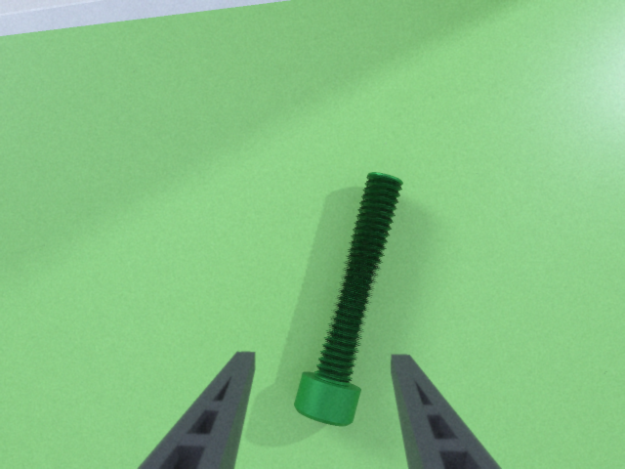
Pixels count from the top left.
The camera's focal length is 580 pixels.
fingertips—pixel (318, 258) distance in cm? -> 11 centimetres.
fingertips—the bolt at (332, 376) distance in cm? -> 10 centimetres.
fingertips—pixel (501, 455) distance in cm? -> 16 centimetres.
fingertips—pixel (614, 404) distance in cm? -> 19 centimetres.
